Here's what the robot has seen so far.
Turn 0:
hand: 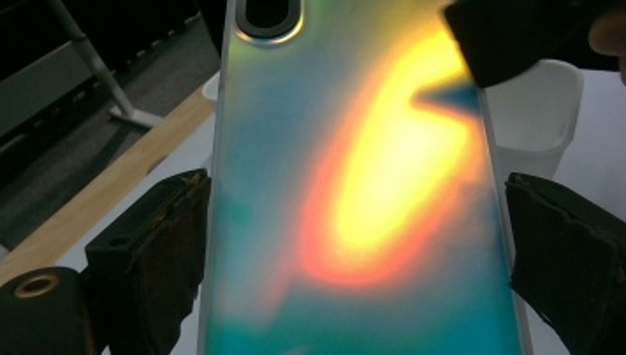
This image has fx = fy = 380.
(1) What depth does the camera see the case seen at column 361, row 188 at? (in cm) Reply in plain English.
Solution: Roughly 9.4 cm.
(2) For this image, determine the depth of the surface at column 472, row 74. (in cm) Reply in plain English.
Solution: About 9.8 cm.
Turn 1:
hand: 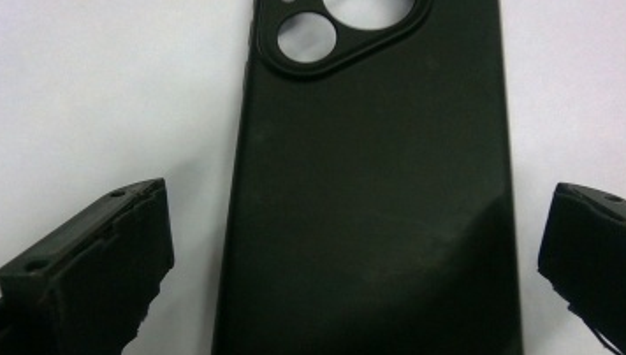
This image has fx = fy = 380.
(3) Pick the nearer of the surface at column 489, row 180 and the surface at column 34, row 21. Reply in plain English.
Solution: The surface at column 489, row 180 is in front.
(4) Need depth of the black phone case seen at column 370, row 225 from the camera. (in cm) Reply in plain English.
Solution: Estimated at 9.1 cm.
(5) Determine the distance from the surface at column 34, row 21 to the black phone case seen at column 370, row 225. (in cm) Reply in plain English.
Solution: Just about 13.1 cm.
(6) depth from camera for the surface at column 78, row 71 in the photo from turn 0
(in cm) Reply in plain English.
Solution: 159.1 cm from the camera.
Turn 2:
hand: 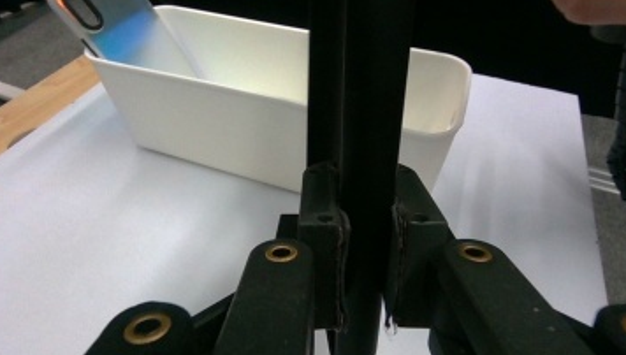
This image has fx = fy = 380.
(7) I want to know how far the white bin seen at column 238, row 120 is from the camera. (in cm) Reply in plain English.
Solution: Estimated at 27.1 cm.
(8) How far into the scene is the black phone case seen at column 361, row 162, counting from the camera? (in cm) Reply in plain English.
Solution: That's 7.6 cm.
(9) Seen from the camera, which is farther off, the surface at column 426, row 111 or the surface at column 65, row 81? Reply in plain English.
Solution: The surface at column 65, row 81 is farther.
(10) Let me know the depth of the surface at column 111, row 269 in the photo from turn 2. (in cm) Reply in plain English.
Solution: I'd estimate 26.6 cm.
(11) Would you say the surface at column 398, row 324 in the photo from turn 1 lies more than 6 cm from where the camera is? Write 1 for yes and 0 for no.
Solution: 1
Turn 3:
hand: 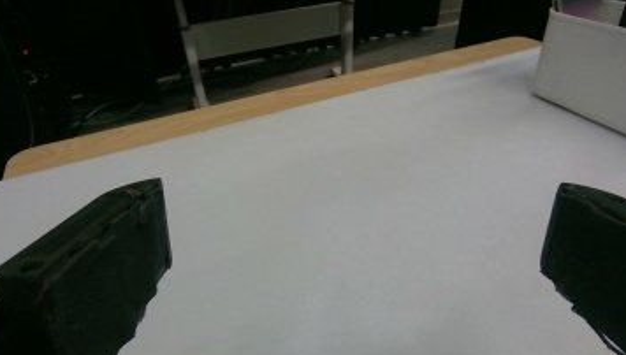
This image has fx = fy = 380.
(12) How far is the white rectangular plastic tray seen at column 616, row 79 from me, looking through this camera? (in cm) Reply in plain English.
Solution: It's 35.7 cm away.
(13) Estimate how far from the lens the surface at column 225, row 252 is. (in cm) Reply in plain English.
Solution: The surface at column 225, row 252 sits about 27.1 cm away.
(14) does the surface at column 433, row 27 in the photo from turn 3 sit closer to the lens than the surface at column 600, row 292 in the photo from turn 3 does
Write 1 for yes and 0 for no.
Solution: 0
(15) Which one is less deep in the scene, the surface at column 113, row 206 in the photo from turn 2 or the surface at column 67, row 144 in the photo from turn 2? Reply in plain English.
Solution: It's the surface at column 113, row 206 in the photo from turn 2.
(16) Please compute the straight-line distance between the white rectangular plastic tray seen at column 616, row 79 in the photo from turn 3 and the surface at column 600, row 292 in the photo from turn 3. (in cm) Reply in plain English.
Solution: Around 38.2 cm, point to point.
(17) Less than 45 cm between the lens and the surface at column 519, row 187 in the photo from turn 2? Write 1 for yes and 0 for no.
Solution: 1
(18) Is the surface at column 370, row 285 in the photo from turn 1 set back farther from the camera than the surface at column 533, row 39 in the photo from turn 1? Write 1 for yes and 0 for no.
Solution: 0
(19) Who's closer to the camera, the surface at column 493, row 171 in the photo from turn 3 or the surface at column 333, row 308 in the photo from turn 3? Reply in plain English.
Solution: Pretty sure it's the surface at column 333, row 308 in the photo from turn 3.
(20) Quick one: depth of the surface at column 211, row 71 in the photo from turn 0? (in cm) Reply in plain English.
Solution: The surface at column 211, row 71 in the photo from turn 0 sits about 198.9 cm away.
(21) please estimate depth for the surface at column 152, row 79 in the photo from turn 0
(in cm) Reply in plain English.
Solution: Maybe 205.3 cm.
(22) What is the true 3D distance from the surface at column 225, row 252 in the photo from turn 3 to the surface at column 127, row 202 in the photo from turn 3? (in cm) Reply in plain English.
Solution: They're about 20.1 cm apart.
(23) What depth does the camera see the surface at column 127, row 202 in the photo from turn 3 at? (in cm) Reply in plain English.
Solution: Roughly 7.7 cm.
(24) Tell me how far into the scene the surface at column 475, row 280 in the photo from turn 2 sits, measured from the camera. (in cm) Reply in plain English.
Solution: I'd estimate 6.3 cm.
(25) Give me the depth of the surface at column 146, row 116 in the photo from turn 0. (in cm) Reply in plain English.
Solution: I'd say 171.3 cm.
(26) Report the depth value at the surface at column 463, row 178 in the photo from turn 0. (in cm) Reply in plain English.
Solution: It's 9.2 cm away.
